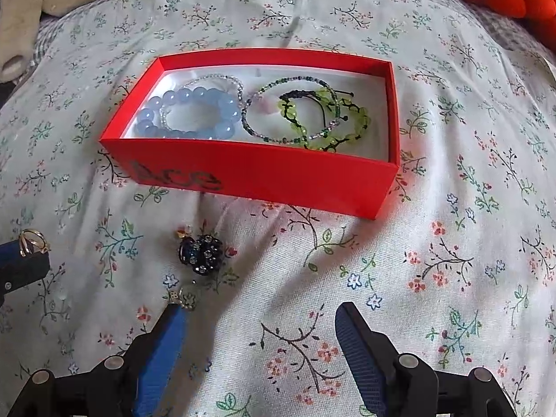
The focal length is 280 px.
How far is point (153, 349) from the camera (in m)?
0.082
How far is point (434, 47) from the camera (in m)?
0.244
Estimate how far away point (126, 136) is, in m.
0.166
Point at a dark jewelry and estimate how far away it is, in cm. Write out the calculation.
Pixel: (202, 253)
Opposite edges: (178, 255), (223, 255)
Size in pixels = 223 - 178 = 45 px
True size ≈ 2.7 cm
Depth = focal length · true size / size in pixels = 280 · 2.7 / 45 = 16.8 cm
